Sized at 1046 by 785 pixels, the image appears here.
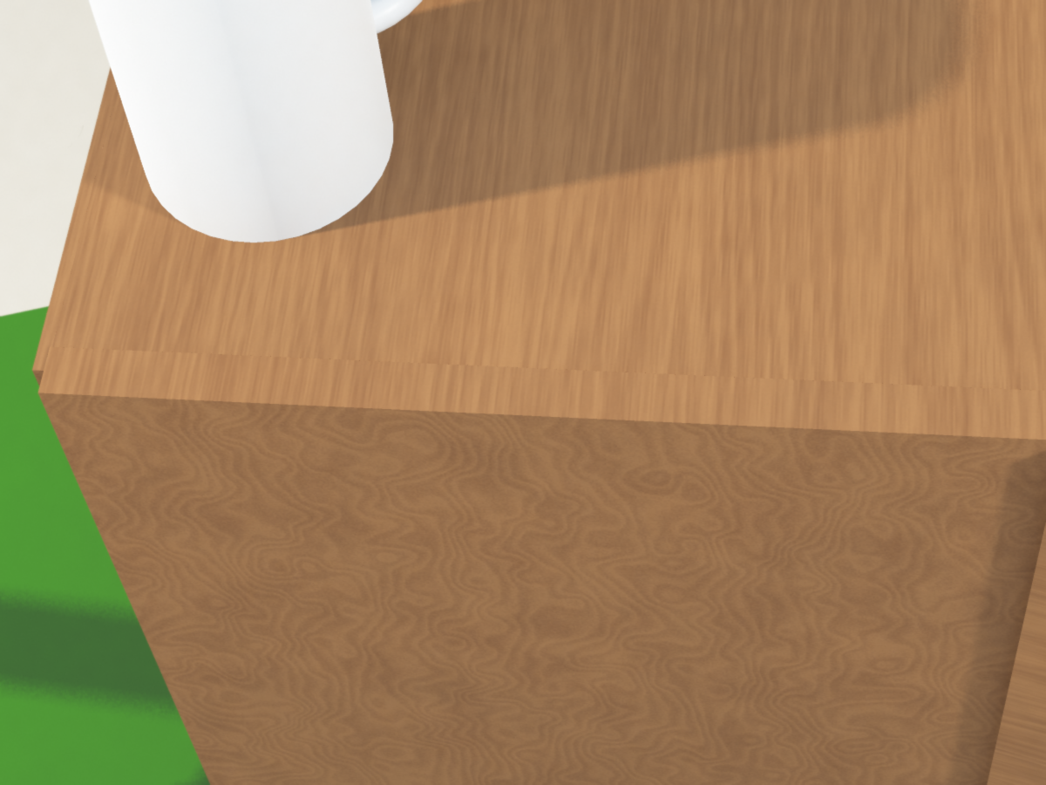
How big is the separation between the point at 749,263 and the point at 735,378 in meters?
0.039

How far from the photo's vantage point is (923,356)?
64.1 cm

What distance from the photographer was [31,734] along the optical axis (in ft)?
4.347

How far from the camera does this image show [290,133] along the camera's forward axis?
644mm

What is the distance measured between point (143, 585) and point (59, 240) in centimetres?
181.5

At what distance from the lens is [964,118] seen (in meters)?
0.686

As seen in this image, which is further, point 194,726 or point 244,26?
point 194,726

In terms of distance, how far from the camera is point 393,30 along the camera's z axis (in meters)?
0.720

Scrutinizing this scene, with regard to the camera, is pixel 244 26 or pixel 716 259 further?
pixel 716 259

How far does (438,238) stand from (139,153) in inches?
3.53

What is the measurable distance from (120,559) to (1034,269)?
291 mm

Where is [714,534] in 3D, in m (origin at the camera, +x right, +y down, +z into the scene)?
(0.055, 0.041, 0.683)

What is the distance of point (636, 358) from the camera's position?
2.125 feet

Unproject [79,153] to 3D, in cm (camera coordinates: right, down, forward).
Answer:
(-48.3, -26.1, 257.3)

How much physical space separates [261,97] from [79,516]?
812 millimetres

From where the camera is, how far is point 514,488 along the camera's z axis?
673 mm

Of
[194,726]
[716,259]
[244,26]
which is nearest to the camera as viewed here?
[244,26]

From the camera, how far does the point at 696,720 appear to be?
78.7 cm

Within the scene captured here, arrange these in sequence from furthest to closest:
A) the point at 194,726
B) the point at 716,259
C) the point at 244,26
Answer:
the point at 194,726
the point at 716,259
the point at 244,26

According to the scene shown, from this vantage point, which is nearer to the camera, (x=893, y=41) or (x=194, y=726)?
(x=893, y=41)

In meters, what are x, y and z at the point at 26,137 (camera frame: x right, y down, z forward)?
(-0.545, -0.280, 2.591)

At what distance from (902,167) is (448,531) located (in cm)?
16.9

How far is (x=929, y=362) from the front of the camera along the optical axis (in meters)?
0.640
